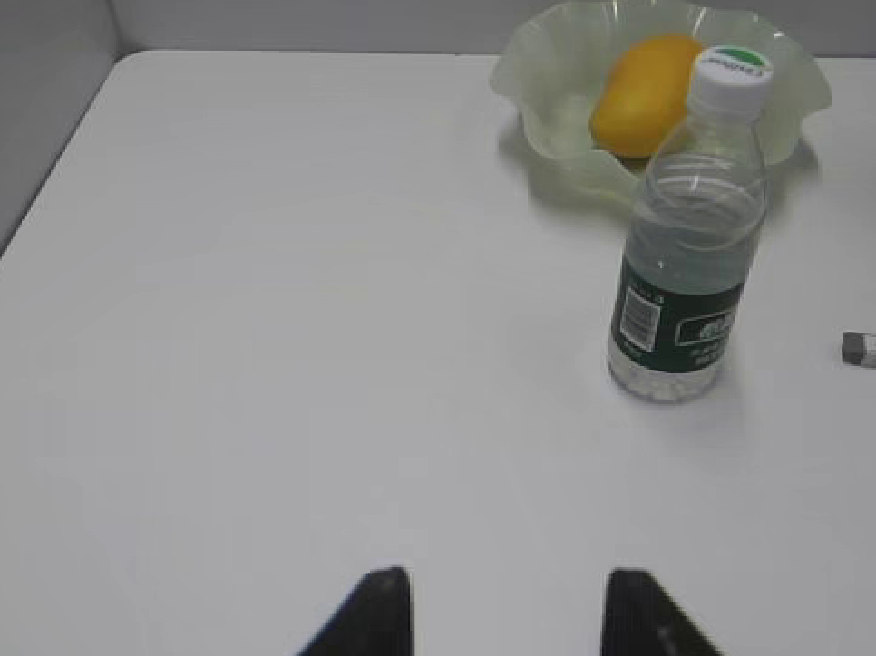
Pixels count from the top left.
**Actual length of the bottle, please.
(A) 17.1 cm
(B) 35.5 cm
(C) 73.5 cm
(D) 152.2 cm**
(A)

**For my lab report, what is the width of the bottle?
(A) 14.9 cm
(B) 9.0 cm
(C) 3.3 cm
(D) 5.4 cm**
(D)

**i need the depth for the bottle
(A) 37.4 cm
(B) 12.6 cm
(C) 64.6 cm
(D) 21.7 cm**
(A)

**what depth is the eraser at
(A) 22.3 cm
(B) 98.3 cm
(C) 206.5 cm
(D) 46.8 cm**
(D)

